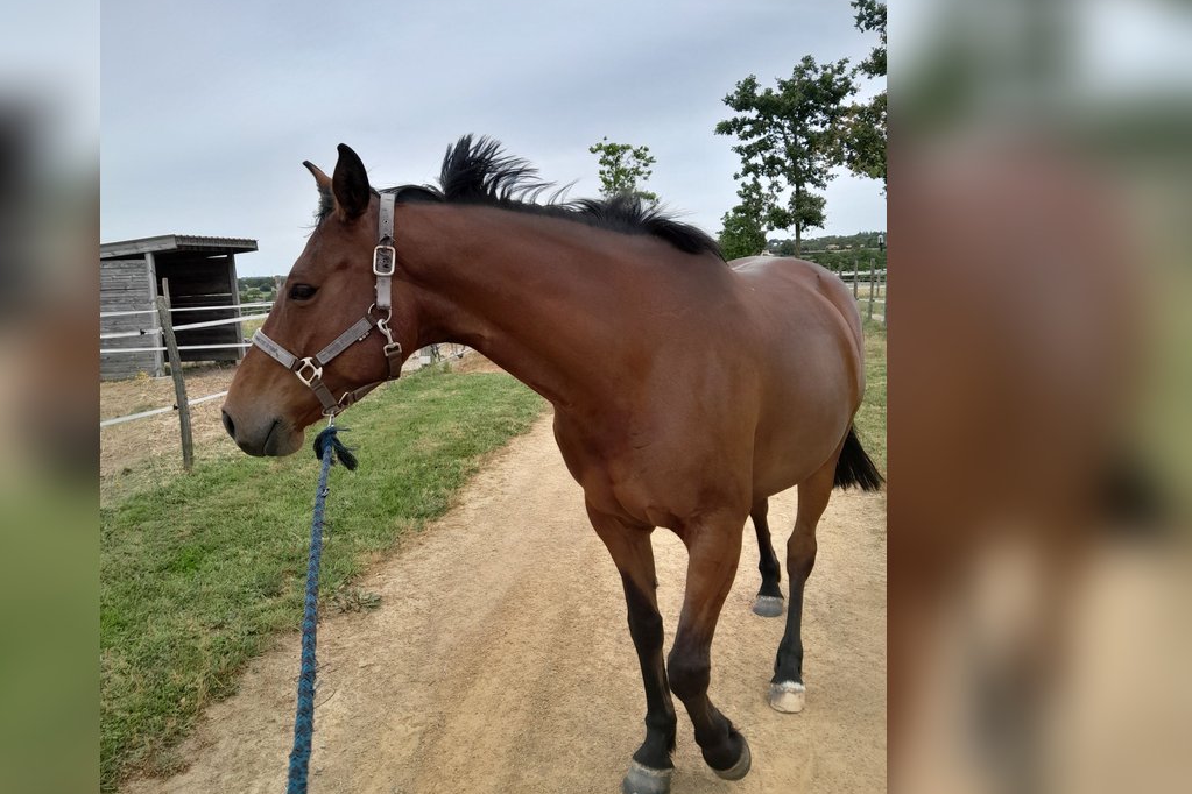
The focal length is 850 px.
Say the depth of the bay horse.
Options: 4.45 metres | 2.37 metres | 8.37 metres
2.37 metres
